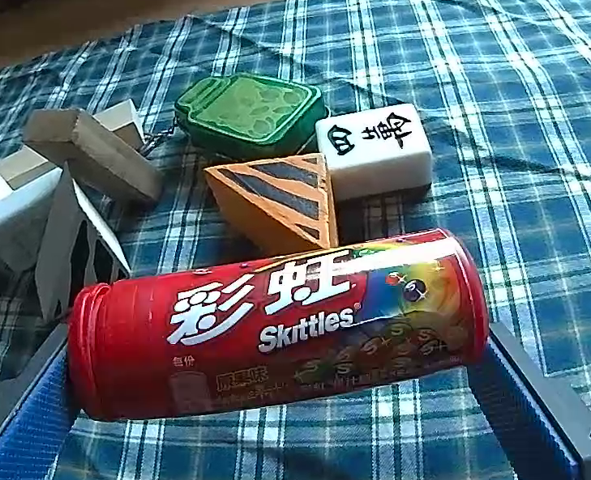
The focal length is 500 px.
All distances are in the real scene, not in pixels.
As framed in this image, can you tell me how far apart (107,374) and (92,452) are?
67 mm

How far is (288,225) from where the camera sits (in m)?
0.144

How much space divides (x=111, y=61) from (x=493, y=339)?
28.3 centimetres

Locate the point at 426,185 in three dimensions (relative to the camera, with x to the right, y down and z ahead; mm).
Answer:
(49, -20, 181)

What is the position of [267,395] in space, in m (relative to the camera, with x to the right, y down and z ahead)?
(-0.006, 0.032, 0.097)

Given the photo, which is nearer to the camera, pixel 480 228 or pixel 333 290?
pixel 333 290

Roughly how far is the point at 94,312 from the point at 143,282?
0.013 m

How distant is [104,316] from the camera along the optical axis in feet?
0.327

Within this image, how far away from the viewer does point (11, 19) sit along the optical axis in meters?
0.422

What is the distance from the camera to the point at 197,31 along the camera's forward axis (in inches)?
11.41

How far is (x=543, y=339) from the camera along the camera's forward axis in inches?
5.32

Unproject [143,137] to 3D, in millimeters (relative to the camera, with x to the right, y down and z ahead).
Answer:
(-71, -47, 223)

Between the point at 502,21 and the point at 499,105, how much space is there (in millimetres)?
79

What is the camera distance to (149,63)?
10.88 inches

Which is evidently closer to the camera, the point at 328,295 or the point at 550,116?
the point at 328,295

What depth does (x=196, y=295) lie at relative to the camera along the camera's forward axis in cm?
10.2

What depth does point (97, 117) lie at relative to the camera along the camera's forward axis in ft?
0.749

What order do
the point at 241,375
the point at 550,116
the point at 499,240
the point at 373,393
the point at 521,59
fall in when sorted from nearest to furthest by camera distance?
1. the point at 241,375
2. the point at 373,393
3. the point at 499,240
4. the point at 550,116
5. the point at 521,59

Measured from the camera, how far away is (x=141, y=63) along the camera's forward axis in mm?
278

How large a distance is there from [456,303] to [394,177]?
8.5 centimetres

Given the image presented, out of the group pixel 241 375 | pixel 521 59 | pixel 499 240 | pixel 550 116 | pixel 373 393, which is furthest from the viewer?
pixel 521 59

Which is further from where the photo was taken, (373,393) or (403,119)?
(403,119)
